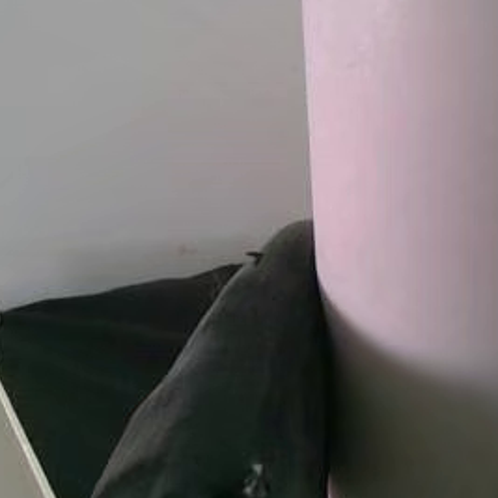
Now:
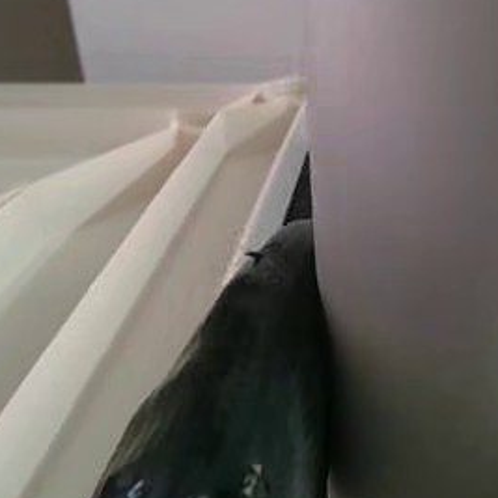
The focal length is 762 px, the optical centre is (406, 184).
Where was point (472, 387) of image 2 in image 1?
moved
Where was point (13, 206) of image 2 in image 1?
out of view
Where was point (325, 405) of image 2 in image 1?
on the gripper
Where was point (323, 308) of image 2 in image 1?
on the gripper
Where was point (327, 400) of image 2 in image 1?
on the gripper
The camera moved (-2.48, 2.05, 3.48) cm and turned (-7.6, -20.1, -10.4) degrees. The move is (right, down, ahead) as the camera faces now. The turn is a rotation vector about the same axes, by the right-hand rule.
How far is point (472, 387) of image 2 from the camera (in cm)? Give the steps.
Match in image 1: it moved, so can't triangulate
Depth ~ 6.6 cm
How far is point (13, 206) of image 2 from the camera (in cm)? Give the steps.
Match in image 1: out of view, so can't triangulate
Depth ~ 41.1 cm
